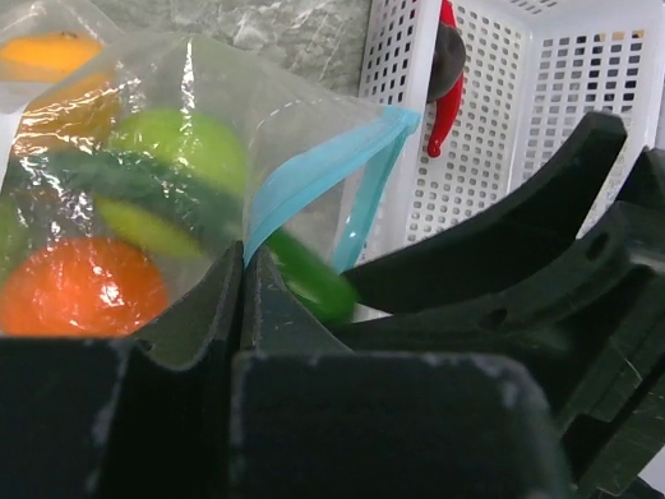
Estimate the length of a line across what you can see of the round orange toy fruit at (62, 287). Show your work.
True span: about 6.3 cm
Edges: (3, 287), (165, 287)
Span in the image = 165 - 3 = 162 px
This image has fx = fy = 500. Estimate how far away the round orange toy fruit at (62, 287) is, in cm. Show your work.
Distance from the camera = focal length * true span / span in the image = 500 * 6.3 / 162 = 19.4 cm
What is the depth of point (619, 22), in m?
0.413
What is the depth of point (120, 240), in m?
0.205
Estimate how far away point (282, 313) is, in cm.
9.2
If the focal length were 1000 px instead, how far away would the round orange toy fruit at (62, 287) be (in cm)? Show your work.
Distance from the camera = focal length * true span / span in the image = 1000 * 6.3 / 162 = 38.9 cm
